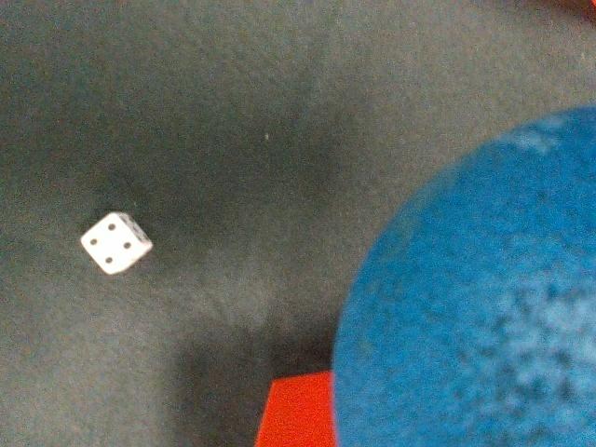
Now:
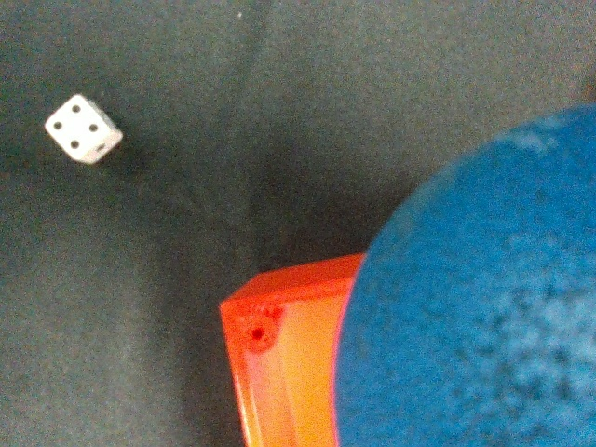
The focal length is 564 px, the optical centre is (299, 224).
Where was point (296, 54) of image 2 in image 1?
[318, 175]
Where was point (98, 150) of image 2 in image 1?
[129, 262]
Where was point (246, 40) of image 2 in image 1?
[271, 160]
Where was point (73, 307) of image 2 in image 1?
[98, 406]
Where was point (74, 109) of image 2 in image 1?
[110, 227]
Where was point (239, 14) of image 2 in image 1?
[266, 136]
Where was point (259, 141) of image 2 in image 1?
[280, 254]
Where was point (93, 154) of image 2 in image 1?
[125, 266]
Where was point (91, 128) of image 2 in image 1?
[125, 245]
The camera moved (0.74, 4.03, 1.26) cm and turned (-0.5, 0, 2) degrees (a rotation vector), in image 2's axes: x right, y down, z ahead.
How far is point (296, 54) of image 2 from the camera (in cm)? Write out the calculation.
In image 1: (318, 175)
Lens distortion: small
Corrected for the turn = (318, 175) rotated by (0.5, 0, -2) degrees = (316, 169)
Disparity in y = 169 - 54 = 115 px
Pixels from centre = 169 - 224 = -55 px
Depth = (focal length * move down - pixels from centre * move ahead) / disparity = (564 * 4.03 - (-55) * 1.26) / 115 = (2272.92 - (-69.3)) / 115 = 2342.22 / 115 = 20.4 cm
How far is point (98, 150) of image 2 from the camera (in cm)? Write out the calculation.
In image 1: (129, 262)
Lens distortion: small
Corrected for the turn = (129, 262) rotated by (0.5, 0, -2) degrees = (130, 263)
Disparity in y = 263 - 150 = 113 px
Pixels from centre = 263 - 224 = 39 px
Depth = (focal length * move down - pixels from centre * move ahead) / disparity = (564 * 4.03 - 39 * 1.26) / 113 = (2272.92 - 49.14) / 113 = 2223.78 / 113 = 19.7 cm
